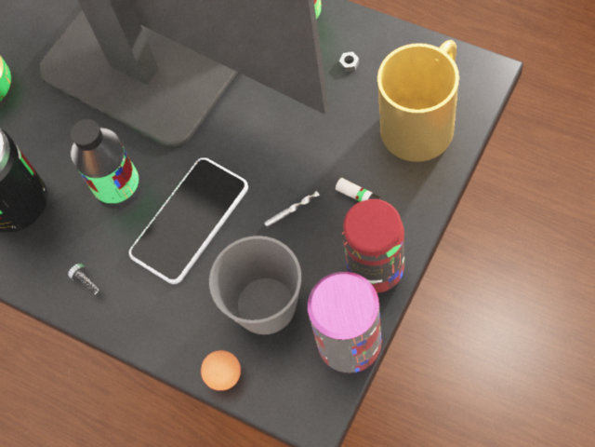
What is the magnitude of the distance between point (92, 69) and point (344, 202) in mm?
351

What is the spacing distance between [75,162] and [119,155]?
0.151ft

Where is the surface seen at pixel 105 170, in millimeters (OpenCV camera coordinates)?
(-201, -55, 1030)

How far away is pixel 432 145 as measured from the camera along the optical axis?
1068 mm

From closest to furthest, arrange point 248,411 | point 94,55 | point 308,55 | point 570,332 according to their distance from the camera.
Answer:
point 308,55
point 248,411
point 94,55
point 570,332

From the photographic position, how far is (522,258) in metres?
1.90

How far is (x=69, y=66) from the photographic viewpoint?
1183mm

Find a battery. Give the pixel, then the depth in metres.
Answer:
[355,191], 1.073 metres

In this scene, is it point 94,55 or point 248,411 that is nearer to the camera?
point 248,411

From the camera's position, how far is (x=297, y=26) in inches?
35.27

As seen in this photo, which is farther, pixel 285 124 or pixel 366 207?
pixel 285 124

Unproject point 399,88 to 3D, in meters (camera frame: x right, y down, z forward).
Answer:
(0.113, -0.151, 1.096)

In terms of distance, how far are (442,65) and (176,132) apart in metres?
0.31

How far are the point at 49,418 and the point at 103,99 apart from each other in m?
0.91

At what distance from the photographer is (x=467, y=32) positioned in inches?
83.60

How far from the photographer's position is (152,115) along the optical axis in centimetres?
114.3

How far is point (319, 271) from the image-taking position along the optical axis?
105.4 centimetres

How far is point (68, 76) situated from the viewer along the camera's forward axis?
117.7cm
